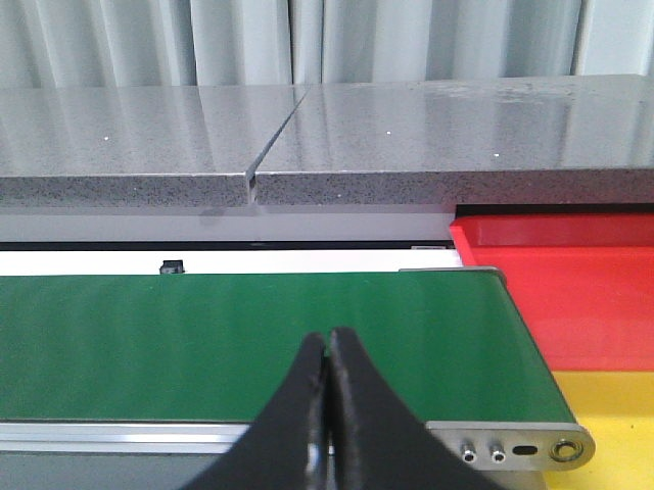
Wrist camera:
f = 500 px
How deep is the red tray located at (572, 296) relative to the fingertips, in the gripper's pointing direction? 31.9 cm
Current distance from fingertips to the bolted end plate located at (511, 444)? 17.2 cm
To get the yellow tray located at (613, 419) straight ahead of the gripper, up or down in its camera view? down
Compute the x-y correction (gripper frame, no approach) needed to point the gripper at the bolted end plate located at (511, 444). 8.7 cm right and 11.1 cm down
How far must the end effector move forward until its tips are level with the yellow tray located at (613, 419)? 17.1 cm
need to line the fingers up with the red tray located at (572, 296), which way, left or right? right
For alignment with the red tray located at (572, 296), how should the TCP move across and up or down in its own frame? 22.2 cm right and 14.7 cm down
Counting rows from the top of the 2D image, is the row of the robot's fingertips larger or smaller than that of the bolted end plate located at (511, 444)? smaller
